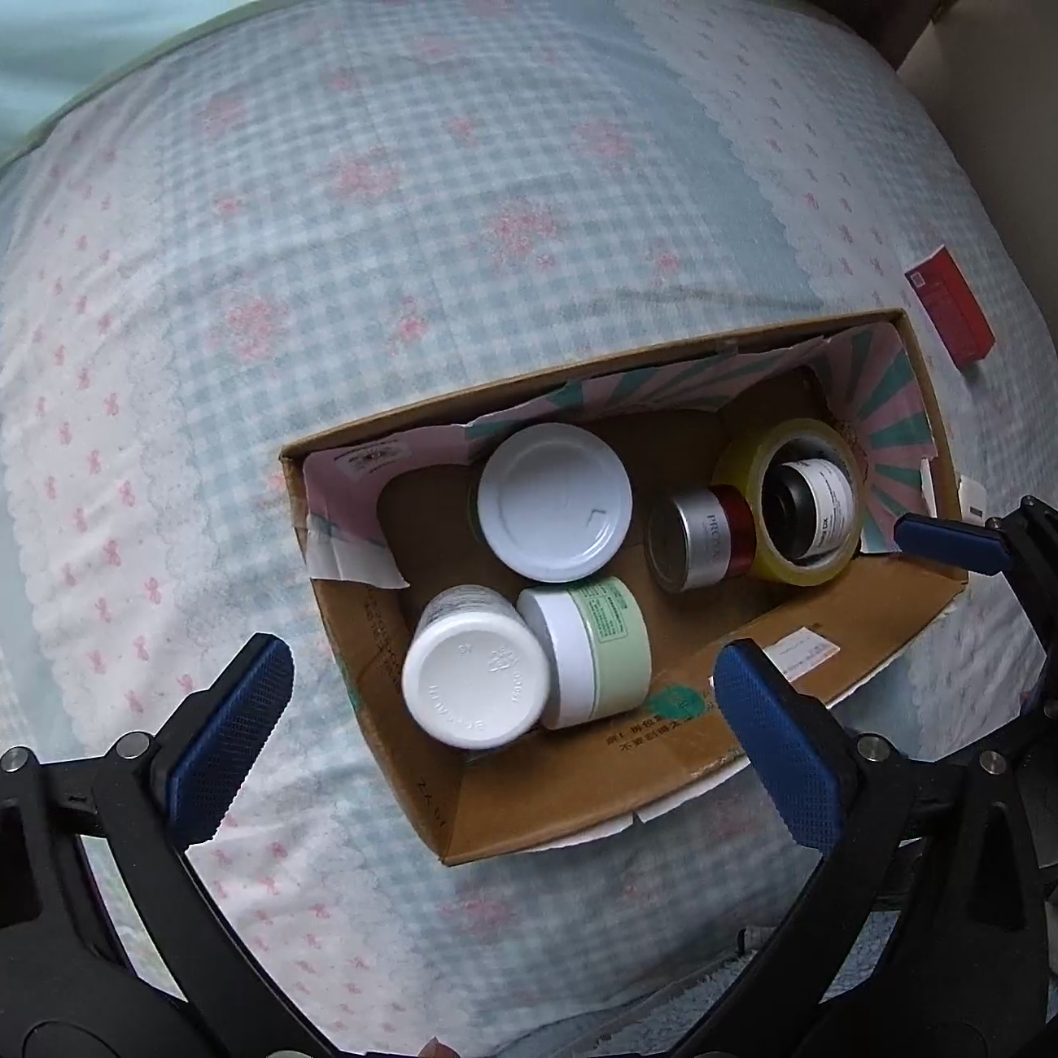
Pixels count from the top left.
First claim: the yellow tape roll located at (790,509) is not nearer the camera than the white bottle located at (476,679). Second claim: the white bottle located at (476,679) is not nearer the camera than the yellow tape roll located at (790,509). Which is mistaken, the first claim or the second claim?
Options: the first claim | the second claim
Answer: the second claim
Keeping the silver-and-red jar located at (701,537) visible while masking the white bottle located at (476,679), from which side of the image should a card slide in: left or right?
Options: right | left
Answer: left
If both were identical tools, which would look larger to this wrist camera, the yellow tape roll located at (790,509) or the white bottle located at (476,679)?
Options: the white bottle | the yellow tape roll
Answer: the white bottle
